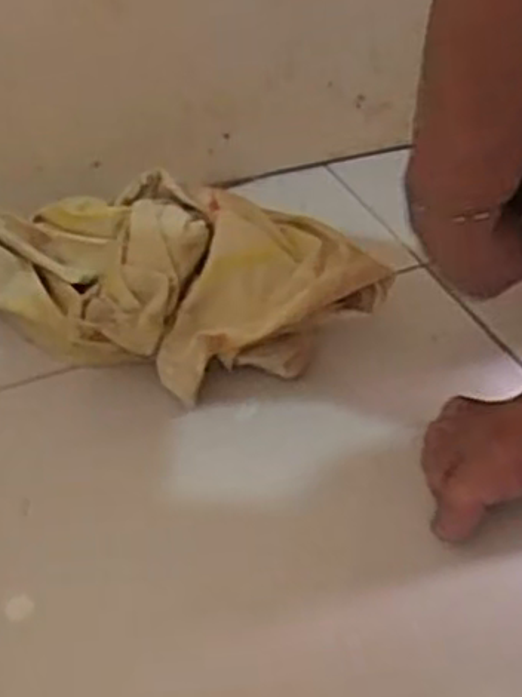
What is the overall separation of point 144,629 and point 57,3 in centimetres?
45.0

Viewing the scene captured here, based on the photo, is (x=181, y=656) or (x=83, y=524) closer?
(x=181, y=656)

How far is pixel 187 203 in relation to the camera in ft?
2.206

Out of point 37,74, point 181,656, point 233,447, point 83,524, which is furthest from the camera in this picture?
point 37,74

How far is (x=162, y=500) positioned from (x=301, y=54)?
1.327 ft

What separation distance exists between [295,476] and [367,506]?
0.049m

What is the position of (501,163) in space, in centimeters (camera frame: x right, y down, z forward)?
(12.9, -10.0, 51.1)

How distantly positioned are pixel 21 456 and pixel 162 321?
0.129 meters

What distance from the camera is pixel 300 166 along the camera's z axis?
0.865 metres

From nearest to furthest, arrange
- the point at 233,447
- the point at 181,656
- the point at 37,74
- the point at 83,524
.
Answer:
the point at 181,656
the point at 83,524
the point at 233,447
the point at 37,74

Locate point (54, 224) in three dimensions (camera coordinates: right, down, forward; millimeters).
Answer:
(-155, -93, 683)

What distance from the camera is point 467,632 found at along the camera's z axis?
54.3 cm

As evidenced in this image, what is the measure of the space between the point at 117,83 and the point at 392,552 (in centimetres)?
42.6

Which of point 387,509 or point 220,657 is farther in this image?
point 387,509

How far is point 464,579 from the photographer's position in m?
0.561

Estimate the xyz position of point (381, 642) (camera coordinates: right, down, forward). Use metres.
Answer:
(0.065, 0.161, 0.535)

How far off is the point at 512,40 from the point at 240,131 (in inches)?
14.97

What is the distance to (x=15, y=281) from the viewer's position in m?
0.665

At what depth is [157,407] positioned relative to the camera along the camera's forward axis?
0.647 meters

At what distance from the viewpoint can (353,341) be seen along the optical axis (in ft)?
2.338

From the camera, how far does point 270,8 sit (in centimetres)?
73.9

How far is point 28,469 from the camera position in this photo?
1.982 feet
